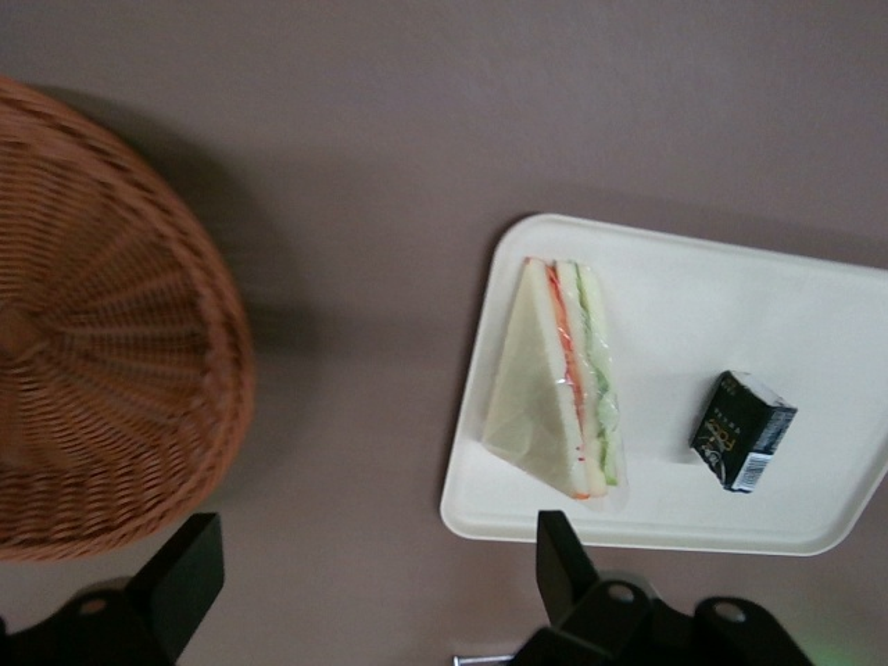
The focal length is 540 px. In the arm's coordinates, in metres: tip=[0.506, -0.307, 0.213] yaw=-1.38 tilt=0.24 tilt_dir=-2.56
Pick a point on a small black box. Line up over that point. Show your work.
Small black box: pixel (743, 430)
Where the gripper would land: (396, 299)
Error right in the picture ≈ 0.241 m
Error up in the picture ≈ -0.096 m
Picture right, in the arm's axes = (cos(yaw), sin(yaw)) = (cos(-1.38), sin(-1.38)) = (0.190, -0.982)
Picture up, in the arm's axes = (-sin(yaw), cos(yaw)) = (0.982, 0.190)
Move = error right × picture right + error up × picture up = 0.241 × (0.190, -0.982) + (-0.096) × (0.982, 0.190) = (-0.048, -0.255) m
Goal = tip + move = (0.506, -0.307) + (-0.048, -0.255) = (0.458, -0.562) m
Length of the move = √((-0.048)² + (-0.255)²) = 0.259 m
Already lined up (within 0.02 m)? 0.259 ≥ 0.02, so no
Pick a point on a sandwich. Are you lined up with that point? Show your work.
Sandwich: pixel (562, 380)
Where the gripper would land: (396, 299)
Error right in the picture ≈ 0.096 m
Error up in the picture ≈ -0.035 m
Picture right, in the arm's axes = (cos(yaw), sin(yaw)) = (cos(-1.38), sin(-1.38)) = (0.190, -0.982)
Picture up, in the arm's axes = (-sin(yaw), cos(yaw)) = (0.982, 0.190)
Move = error right × picture right + error up × picture up = 0.096 × (0.190, -0.982) + (-0.035) × (0.982, 0.190) = (-0.016, -0.101) m
Goal = tip + move = (0.506, -0.307) + (-0.016, -0.101) = (0.490, -0.408) m
Length of the move = √((-0.016)² + (-0.101)²) = 0.102 m
Lined up (within 0.02 m)? 0.102 ≥ 0.02, so no
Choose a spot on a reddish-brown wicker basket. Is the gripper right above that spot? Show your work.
Reddish-brown wicker basket: pixel (97, 335)
Where the gripper would land: (396, 299)
Error right in the picture ≈ -0.184 m
Error up in the picture ≈ -0.010 m
Picture right, in the arm's axes = (cos(yaw), sin(yaw)) = (cos(-1.38), sin(-1.38)) = (0.190, -0.982)
Picture up, in the arm's axes = (-sin(yaw), cos(yaw)) = (0.982, 0.190)
Move = error right × picture right + error up × picture up = -0.184 × (0.190, -0.982) + (-0.010) × (0.982, 0.190) = (-0.045, 0.179) m
Goal = tip + move = (0.506, -0.307) + (-0.045, 0.179) = (0.461, -0.128) m
Length of the move = √((-0.045)² + 0.179²) = 0.185 m
Lined up (within 0.02 m)? 0.185 ≥ 0.02, so no
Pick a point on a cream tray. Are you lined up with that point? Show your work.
Cream tray: pixel (819, 314)
Where the gripper would land: (396, 299)
Error right in the picture ≈ 0.313 m
Error up in the picture ≈ -0.026 m
Picture right, in the arm's axes = (cos(yaw), sin(yaw)) = (cos(-1.38), sin(-1.38)) = (0.190, -0.982)
Picture up, in the arm's axes = (-sin(yaw), cos(yaw)) = (0.982, 0.190)
Move = error right × picture right + error up × picture up = 0.313 × (0.190, -0.982) + (-0.026) × (0.982, 0.190) = (0.034, -0.312) m
Goal = tip + move = (0.506, -0.307) + (0.034, -0.312) = (0.540, -0.619) m
Length of the move = √(0.034² + (-0.312)²) = 0.314 m
Lined up (within 0.02 m)? 0.314 ≥ 0.02, so no
